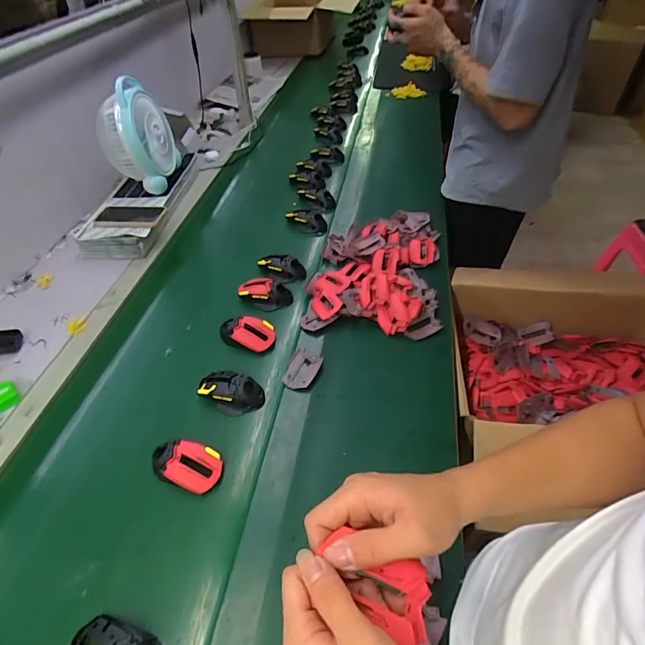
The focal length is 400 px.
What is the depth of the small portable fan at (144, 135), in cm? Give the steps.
Endpoints: (99, 107), (167, 186)
Physical size ≈ 27.5 cm
Size in pixels = √((167 - 99)² + (186 - 107)²) = 104 px
Depth = focal length × physical size / size in pixels = 400 × 27.5 / 104 = 105.8 cm
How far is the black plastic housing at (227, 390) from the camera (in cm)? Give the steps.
Endpoints: (197, 393), (265, 393)
Physical size ≈ 12.0 cm
Size in pixels = 265 - 197 = 68 px
Depth = focal length × physical size / size in pixels = 400 × 12.0 / 68 = 70.6 cm
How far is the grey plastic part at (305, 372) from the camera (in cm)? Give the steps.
Endpoints: (310, 352), (293, 390)
Physical size ≈ 7.7 cm
Size in pixels = √((310 - 293)² + (390 - 352)²) = 42 px
Depth = focal length × physical size / size in pixels = 400 × 7.7 / 42 = 73.3 cm
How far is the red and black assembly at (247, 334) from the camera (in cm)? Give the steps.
Endpoints: (220, 326), (275, 342)
Physical size ≈ 11.4 cm
Size in pixels = √((275 - 220)² + (342 - 326)²) = 57 px
Depth = focal length × physical size / size in pixels = 400 × 11.4 / 57 = 80.0 cm
